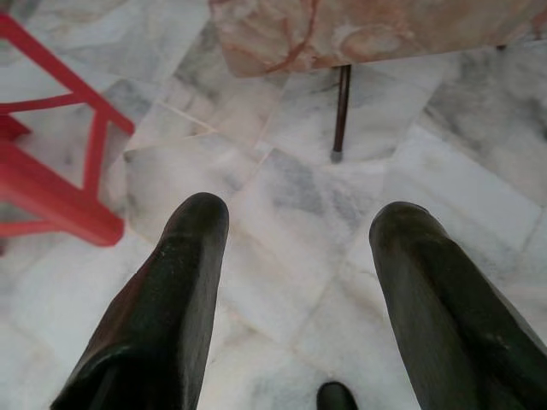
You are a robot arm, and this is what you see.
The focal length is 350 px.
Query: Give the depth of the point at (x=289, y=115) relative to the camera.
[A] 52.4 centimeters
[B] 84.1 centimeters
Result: B
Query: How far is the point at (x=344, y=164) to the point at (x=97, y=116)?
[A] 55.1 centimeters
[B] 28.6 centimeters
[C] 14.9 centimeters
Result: A
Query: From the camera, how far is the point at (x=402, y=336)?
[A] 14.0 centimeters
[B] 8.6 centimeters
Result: B
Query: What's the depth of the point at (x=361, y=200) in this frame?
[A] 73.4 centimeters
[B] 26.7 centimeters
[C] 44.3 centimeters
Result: A
